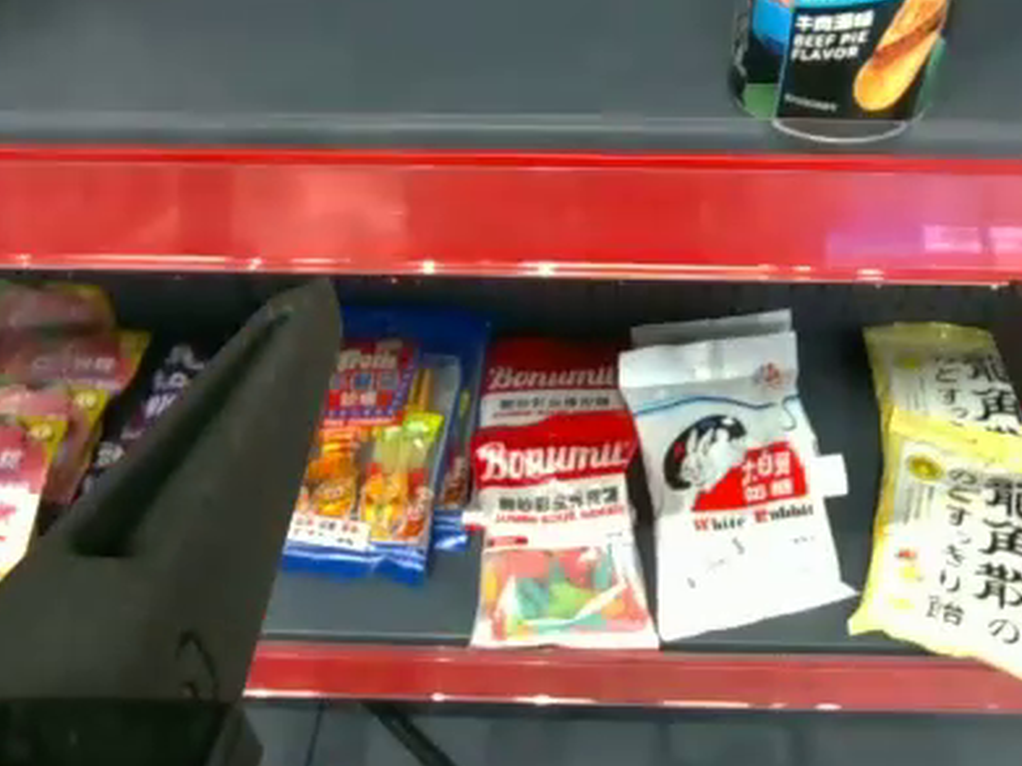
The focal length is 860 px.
Looking at the white packet @ (748,558), how wide is it? 0.121 metres.
Report the depth value at the yellow packet @ (971,524). 0.613 metres.
